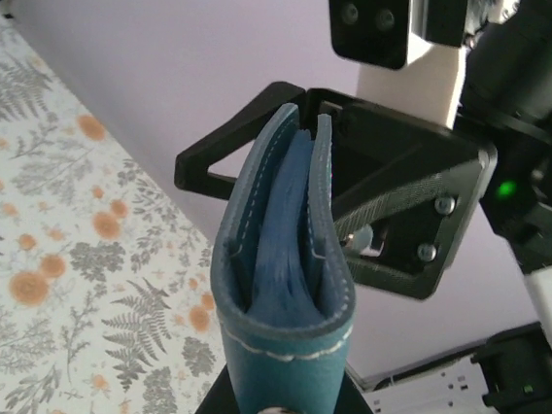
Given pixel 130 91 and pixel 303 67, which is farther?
pixel 130 91

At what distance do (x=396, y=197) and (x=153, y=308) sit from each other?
0.507m

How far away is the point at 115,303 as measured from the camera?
53.9 centimetres

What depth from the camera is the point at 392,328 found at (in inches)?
32.94

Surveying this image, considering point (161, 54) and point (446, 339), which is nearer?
point (161, 54)

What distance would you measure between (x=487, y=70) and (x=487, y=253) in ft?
1.890

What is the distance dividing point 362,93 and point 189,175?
92 mm

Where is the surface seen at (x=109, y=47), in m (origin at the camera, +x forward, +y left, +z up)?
(0.687, 0.271, 0.260)

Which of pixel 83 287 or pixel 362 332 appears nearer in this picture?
pixel 83 287

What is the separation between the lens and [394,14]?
0.547ft

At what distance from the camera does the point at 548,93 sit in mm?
212

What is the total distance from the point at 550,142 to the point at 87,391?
486 mm

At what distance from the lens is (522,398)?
40.2 centimetres

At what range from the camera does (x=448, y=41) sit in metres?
0.167

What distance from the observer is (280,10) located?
2.007 ft

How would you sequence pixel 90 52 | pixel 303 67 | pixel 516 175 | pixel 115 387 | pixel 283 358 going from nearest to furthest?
pixel 283 358, pixel 516 175, pixel 115 387, pixel 303 67, pixel 90 52

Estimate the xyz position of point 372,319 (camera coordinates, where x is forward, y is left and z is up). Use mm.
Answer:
(836, -194, -225)

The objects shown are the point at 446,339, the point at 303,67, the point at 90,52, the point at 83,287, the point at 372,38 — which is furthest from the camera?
the point at 446,339

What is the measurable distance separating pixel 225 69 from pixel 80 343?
1.452 ft

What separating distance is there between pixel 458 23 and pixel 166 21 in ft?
1.918

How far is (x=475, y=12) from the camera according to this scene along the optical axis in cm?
16.5

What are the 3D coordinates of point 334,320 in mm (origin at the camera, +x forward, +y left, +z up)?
(49, -7, -13)

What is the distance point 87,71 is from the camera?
27.91 inches
